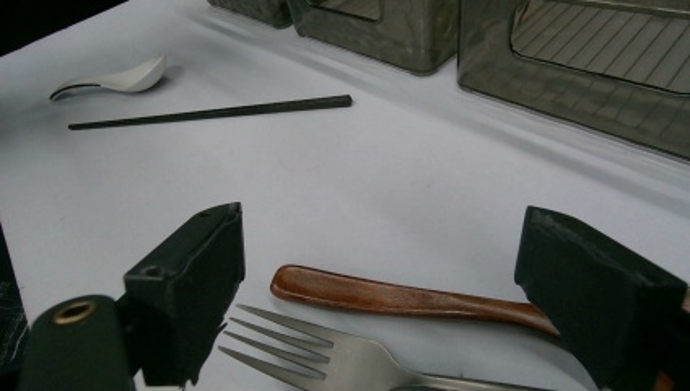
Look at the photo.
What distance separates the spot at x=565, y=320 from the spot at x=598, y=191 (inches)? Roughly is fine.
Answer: About 4 in.
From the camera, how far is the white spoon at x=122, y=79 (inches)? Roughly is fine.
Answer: Looks like 12 in.
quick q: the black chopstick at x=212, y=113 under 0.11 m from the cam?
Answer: No.
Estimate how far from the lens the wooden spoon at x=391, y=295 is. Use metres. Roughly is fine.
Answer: It's roughly 0.14 m from the lens.
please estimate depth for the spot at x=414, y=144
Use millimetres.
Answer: About 202 mm from the camera.
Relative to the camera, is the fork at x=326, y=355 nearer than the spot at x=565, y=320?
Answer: No.
